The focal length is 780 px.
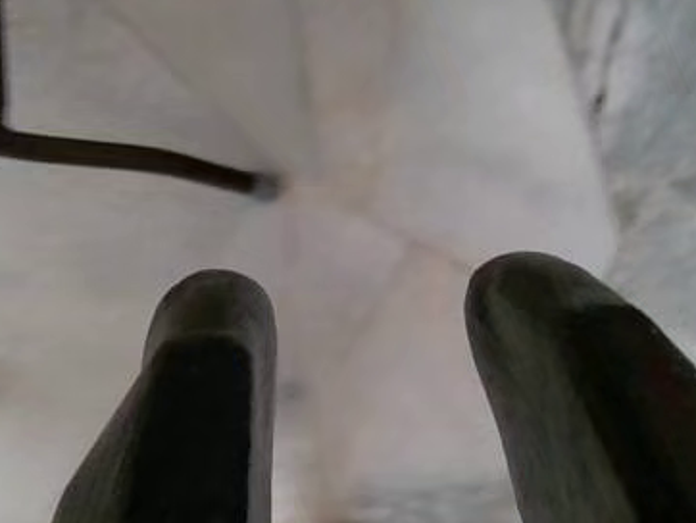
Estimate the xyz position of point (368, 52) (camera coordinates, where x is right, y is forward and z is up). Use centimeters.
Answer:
(1.9, 75.6, 19.8)

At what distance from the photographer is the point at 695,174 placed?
74.4 centimetres

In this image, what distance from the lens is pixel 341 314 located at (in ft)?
2.237

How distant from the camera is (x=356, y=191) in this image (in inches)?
28.11

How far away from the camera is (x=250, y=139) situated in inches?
28.52

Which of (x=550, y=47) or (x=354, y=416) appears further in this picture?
(x=550, y=47)

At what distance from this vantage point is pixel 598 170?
29.03 inches

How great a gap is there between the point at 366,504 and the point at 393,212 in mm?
257

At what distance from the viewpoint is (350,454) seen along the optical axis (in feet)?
2.133

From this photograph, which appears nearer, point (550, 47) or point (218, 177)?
point (218, 177)

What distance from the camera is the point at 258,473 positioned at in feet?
0.216

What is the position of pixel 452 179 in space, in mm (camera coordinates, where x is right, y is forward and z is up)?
(95, 723, 73)

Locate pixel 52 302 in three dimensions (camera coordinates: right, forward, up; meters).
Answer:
(-0.259, 0.667, -0.037)

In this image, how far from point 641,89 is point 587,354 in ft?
2.482

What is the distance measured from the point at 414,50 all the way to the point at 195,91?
0.212 m

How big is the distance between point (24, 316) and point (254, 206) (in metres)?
0.225

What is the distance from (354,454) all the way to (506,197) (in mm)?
270

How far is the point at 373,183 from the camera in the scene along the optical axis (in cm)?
71.7

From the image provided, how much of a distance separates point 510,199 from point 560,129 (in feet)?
0.281

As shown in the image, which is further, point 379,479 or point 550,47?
point 550,47

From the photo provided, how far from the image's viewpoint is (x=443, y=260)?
702mm
